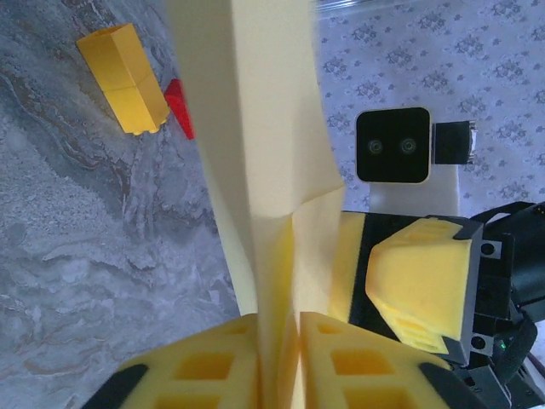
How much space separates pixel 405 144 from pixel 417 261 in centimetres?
9.5

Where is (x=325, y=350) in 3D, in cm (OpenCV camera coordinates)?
(1.0, 3.0, 6.8)

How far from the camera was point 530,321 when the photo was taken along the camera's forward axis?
22.5 cm

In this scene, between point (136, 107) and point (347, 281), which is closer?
point (347, 281)

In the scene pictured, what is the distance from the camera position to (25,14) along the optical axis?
0.208 meters

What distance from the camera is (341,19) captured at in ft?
2.250

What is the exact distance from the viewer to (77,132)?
9.53 inches

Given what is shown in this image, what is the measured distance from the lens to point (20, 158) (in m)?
0.200

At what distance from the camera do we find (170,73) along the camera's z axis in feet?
1.213

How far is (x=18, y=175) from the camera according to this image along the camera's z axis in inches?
7.81

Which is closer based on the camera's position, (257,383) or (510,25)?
(257,383)

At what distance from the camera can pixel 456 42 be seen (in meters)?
0.632

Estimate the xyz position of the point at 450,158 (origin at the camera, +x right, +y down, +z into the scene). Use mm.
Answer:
(92, -24, 177)

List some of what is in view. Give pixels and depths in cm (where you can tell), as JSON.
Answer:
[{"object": "red block", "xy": [180, 107]}, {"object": "paper", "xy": [264, 127]}, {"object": "small yellow block", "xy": [123, 77], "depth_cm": 25.7}]

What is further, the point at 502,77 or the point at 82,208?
the point at 502,77

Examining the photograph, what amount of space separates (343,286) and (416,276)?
50mm

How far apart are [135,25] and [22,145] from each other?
17.5 centimetres

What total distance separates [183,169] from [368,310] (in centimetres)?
28.3
